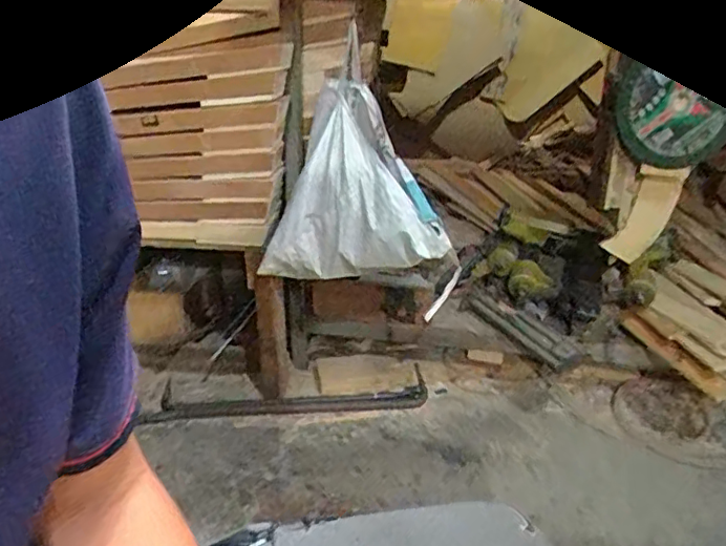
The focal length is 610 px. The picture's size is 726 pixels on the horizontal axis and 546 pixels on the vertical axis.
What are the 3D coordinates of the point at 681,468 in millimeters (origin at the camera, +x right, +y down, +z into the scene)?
(524, 322, 1000)

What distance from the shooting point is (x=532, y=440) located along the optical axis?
106.4 cm

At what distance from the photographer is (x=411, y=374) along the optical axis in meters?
1.203

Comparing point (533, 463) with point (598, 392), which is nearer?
point (533, 463)

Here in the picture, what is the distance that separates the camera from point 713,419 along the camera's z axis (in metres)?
1.064

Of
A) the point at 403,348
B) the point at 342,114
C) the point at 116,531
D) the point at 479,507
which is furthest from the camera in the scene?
the point at 403,348

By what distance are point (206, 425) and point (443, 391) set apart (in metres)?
0.459

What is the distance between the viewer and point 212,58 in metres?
0.981

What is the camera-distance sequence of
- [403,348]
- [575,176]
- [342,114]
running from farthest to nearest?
1. [575,176]
2. [403,348]
3. [342,114]

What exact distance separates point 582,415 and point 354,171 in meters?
0.622

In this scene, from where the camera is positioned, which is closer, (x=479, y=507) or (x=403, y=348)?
(x=479, y=507)

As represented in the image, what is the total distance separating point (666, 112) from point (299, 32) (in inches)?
27.95

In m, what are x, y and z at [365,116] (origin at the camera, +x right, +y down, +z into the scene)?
(0.005, -0.279, 1.082)

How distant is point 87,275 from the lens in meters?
0.262

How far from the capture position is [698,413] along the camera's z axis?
42.49 inches

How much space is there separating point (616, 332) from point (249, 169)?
729mm

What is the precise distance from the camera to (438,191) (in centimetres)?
185.2

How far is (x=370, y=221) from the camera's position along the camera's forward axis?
40.25 inches

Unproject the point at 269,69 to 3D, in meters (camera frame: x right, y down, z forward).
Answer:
(-0.154, -0.333, 0.998)

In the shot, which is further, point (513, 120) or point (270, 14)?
point (513, 120)

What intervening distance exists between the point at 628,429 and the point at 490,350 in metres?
0.274

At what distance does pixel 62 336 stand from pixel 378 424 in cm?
89.1

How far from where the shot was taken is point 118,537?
374mm
